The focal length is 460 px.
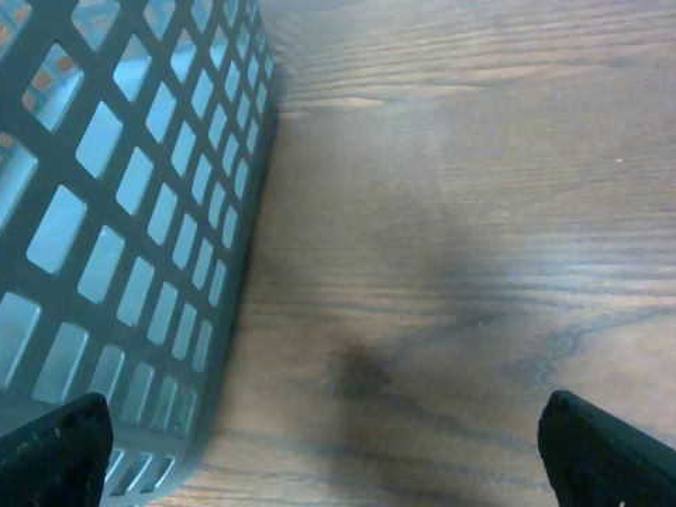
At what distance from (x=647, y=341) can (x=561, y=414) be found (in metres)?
0.187

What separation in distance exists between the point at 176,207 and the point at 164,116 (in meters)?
0.040

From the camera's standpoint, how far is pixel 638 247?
0.258 meters

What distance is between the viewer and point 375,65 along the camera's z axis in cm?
37.7

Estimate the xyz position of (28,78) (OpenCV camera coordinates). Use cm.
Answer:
(-8.3, -4.7, 11.9)

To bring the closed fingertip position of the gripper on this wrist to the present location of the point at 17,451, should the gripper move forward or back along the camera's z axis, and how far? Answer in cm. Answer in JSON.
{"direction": "back", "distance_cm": 2.7}

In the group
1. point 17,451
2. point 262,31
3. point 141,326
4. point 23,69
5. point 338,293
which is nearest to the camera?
point 17,451

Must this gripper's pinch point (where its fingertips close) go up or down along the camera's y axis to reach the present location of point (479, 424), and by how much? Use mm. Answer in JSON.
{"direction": "down", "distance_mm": 52}

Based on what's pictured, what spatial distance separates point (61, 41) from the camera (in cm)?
13.0

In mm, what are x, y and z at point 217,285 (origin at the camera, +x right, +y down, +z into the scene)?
(-64, 17, 243)

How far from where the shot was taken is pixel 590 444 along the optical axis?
0.255ft

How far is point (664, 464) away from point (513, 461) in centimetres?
17.6

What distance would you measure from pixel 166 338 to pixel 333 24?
13.45 inches

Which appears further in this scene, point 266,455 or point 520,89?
point 520,89

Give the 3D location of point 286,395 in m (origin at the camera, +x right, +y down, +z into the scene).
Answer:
(-0.029, 0.080, 0.258)

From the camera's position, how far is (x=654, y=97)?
0.305 m

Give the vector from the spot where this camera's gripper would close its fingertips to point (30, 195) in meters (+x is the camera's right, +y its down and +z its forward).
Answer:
(-0.079, -0.050, 0.025)

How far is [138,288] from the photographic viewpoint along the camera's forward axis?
17.1cm

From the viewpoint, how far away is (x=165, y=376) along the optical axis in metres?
0.191

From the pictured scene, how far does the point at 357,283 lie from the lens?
0.928 feet

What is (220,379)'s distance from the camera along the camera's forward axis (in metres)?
0.265

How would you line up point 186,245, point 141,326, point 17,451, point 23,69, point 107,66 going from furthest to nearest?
point 186,245, point 141,326, point 107,66, point 23,69, point 17,451

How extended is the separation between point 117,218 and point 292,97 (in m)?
0.255

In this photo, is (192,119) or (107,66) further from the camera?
(192,119)

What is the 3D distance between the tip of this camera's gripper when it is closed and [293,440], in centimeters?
16.6

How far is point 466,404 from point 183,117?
196 mm

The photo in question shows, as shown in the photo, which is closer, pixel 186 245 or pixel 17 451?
pixel 17 451
